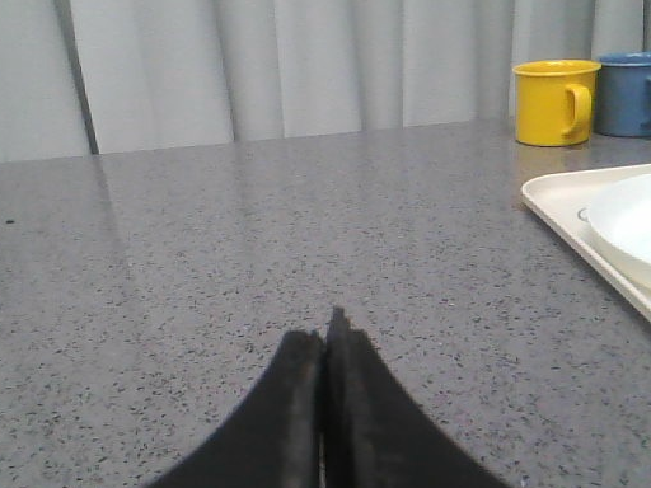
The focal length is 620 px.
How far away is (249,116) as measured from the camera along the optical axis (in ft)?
2.35

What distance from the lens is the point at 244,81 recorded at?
2.299 feet

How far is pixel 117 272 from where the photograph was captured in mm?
402

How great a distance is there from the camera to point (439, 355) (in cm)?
28.3

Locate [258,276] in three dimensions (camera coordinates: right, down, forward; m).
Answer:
(-0.040, 0.020, 0.378)

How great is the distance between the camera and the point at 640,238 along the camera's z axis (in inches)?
14.78

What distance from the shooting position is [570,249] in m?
0.38

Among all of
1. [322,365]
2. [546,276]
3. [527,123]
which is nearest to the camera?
[322,365]

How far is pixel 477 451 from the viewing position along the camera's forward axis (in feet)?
0.74

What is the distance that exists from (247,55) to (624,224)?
0.45 meters

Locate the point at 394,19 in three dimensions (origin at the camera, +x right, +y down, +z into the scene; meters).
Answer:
(0.076, -0.246, 0.682)

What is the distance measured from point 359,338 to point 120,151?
65.8 centimetres

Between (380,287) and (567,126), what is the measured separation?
12.70 inches

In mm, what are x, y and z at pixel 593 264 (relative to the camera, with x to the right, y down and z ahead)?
(144, 11, 337)

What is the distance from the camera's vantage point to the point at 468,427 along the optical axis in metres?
0.24

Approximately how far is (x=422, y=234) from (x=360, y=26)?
0.36 meters

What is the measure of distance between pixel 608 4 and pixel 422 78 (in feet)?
0.70

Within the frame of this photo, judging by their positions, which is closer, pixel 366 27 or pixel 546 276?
pixel 546 276

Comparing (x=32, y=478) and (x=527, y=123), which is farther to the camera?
(x=527, y=123)

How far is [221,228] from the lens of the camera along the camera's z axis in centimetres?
45.9

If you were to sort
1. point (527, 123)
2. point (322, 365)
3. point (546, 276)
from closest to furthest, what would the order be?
point (322, 365), point (546, 276), point (527, 123)

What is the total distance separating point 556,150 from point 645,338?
0.33m

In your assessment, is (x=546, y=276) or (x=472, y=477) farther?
(x=546, y=276)
